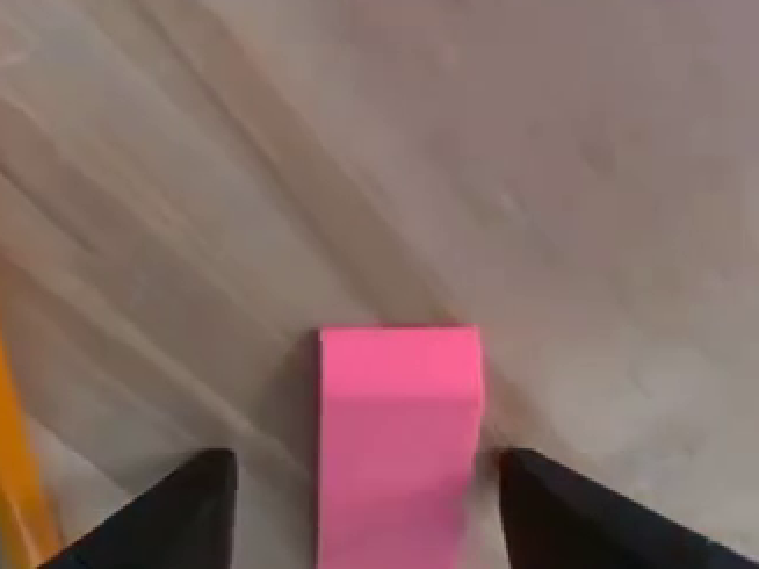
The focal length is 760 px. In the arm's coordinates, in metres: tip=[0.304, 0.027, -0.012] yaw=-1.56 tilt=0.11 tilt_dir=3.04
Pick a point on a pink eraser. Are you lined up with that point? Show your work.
Pink eraser: at (398, 512)
Where the gripper would land: (374, 481)
Error right in the image ≈ 0.003 m
Error up in the image ≈ -0.002 m
Image right, in the arm's axes = (cos(yaw), sin(yaw)) = (cos(-1.56), sin(-1.56)) = (0.011, -1.000)
Image up, in the arm's axes = (-sin(yaw), cos(yaw)) = (1.000, 0.011)
Move = error right * image right + error up * image up = 0.003 * (0.011, -1.000) + (-0.002) * (1.000, 0.011) = (-0.002, -0.003) m
New position = tip + move = (0.304, 0.027) + (-0.002, -0.003) = (0.302, 0.024) m
Length of the move = sqrt((-0.002)^2 + (-0.003)^2) = 0.004 m
Lined up (within 0.02 m)? 0.004 < 0.02, so yes
